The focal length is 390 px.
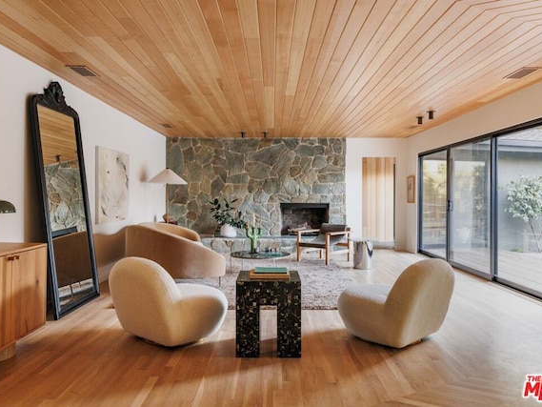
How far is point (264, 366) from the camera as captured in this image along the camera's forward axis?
2.63 metres

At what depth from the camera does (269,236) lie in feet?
25.8

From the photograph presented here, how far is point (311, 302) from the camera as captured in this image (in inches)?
164

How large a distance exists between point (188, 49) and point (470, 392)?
3.09 metres

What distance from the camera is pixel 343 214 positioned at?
8.08 m

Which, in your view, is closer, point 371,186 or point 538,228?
point 538,228

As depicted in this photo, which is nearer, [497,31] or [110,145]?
[497,31]

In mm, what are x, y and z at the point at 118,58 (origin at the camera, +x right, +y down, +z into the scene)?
(-1318, -1251, 3385)

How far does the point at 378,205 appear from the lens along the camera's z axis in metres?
9.09

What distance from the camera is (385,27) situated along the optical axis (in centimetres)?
279

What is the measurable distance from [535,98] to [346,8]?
2.96 meters

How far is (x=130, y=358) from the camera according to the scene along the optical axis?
2732mm

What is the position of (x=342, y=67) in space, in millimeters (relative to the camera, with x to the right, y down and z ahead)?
(656, -1253, 3641)

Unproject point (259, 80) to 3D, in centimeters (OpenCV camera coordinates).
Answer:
(-12, -126, 403)

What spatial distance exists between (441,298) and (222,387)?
5.80 feet

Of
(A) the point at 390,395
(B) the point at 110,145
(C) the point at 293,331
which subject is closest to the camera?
(A) the point at 390,395

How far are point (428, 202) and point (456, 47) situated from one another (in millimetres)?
4648

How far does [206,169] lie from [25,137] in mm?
4643

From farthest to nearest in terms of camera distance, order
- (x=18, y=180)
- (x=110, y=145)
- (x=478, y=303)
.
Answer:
(x=110, y=145) > (x=478, y=303) > (x=18, y=180)

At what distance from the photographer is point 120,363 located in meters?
2.65

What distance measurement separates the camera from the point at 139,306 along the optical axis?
2862 mm

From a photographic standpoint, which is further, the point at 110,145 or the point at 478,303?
the point at 110,145

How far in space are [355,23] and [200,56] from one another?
133cm
